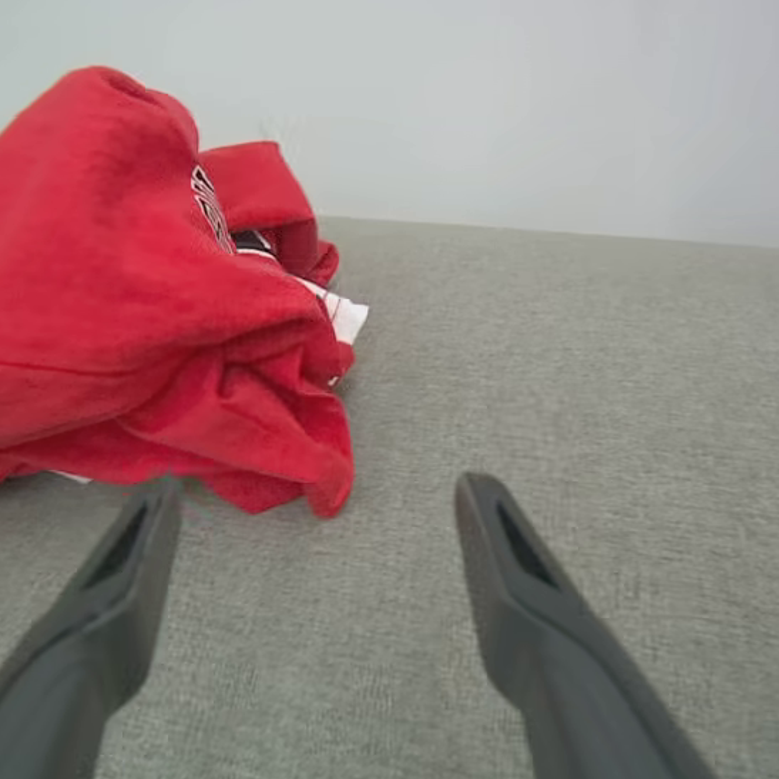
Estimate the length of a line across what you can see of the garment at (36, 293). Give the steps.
Real size ≈ 11.1 cm
Opposite edges: (34, 473), (40, 95)
Size in pixels = √((40 - 34)² + (473 - 95)²) = 378 px
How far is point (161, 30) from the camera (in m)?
0.582
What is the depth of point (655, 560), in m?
0.200
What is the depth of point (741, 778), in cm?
15.8
